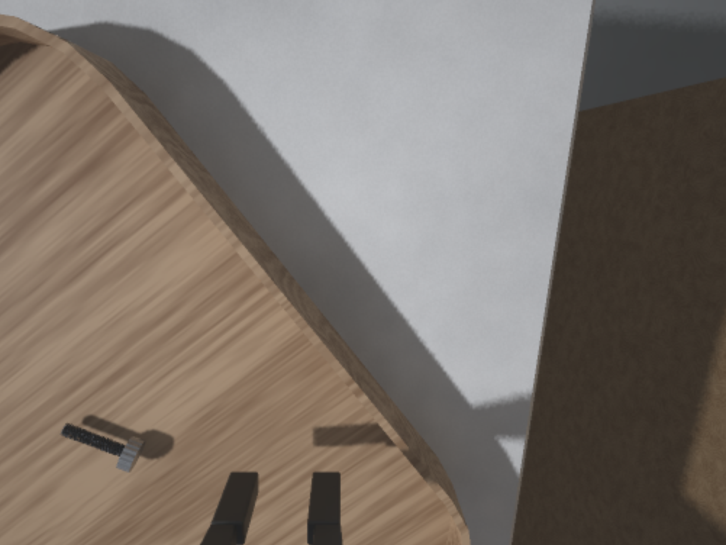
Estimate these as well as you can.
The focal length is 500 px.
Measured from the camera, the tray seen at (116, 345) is 177 mm away.
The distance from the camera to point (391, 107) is 168 mm.
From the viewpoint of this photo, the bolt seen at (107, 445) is 177 mm away.
